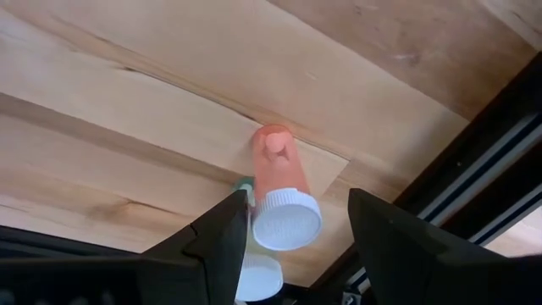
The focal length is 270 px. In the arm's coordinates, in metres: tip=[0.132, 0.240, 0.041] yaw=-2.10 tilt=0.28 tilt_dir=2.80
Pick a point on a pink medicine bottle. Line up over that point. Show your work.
Pink medicine bottle: pixel (286, 217)
Where the gripper would land: (303, 198)
Error right in the picture ≈ -0.008 m
Error up in the picture ≈ 0.000 m
Picture right, in the arm's axes = (cos(yaw), sin(yaw)) = (cos(-2.10), sin(-2.10)) = (-0.505, -0.863)
Picture up, in the arm's axes = (-sin(yaw), cos(yaw)) = (0.863, -0.505)
Move = error right · picture right + error up · picture up = -0.008 · (-0.505, -0.863) + 0.000 · (0.863, -0.505) = (0.004, 0.007) m
Goal = tip + move = (0.132, 0.240) + (0.004, 0.007) = (0.136, 0.247) m
Length of the move = √(0.004² + 0.007²) = 0.008 m
Lined up before the move (within 0.02 m)? 0.008 < 0.02, so yes
